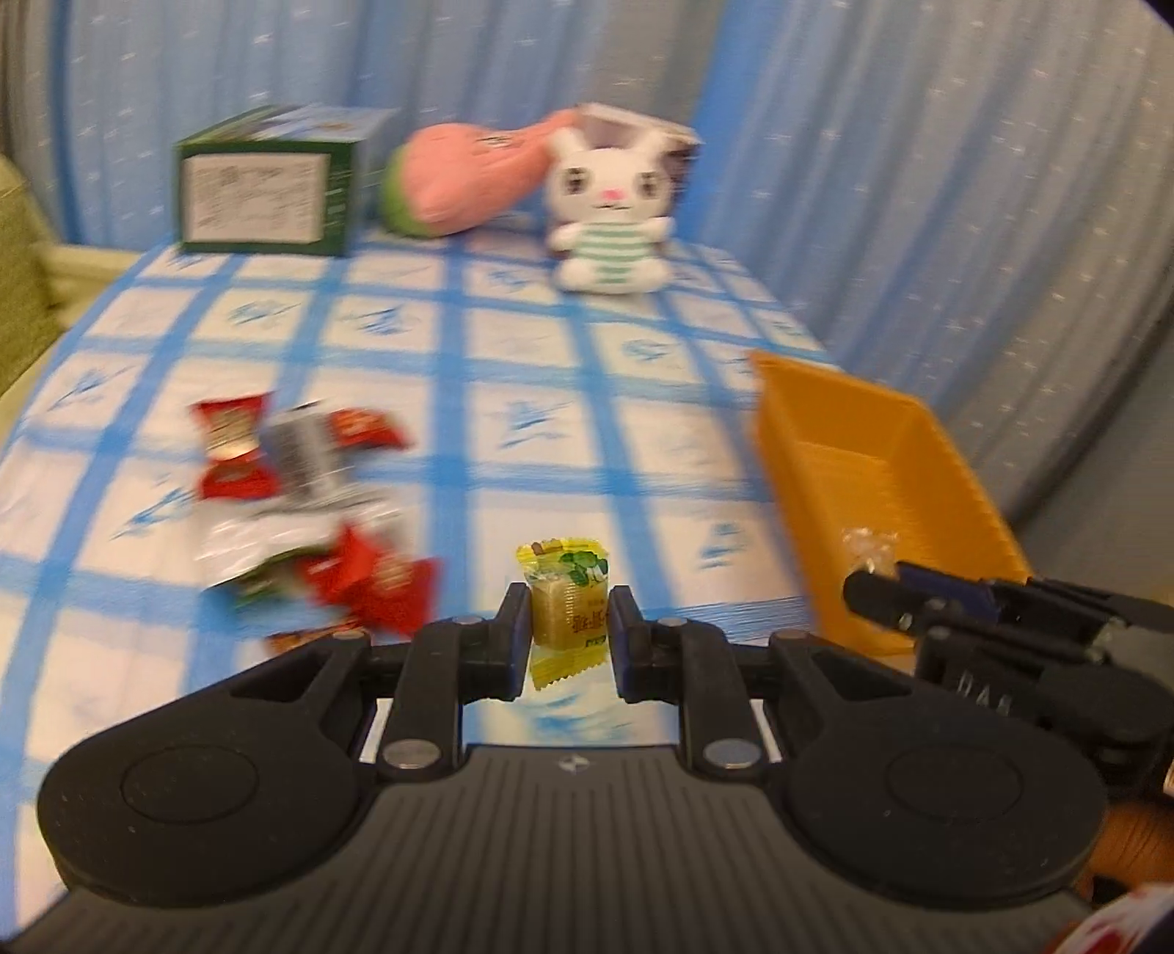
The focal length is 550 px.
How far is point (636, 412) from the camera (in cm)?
43.6
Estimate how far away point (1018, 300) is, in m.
0.81
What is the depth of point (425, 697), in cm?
7.4
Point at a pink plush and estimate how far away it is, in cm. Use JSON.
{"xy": [470, 180], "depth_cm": 53.2}
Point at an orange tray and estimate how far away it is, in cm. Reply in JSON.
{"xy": [881, 470], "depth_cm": 47.8}
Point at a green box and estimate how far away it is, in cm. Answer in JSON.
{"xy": [272, 191], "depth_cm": 43.8}
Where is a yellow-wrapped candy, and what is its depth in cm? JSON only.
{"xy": [566, 610], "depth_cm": 14.8}
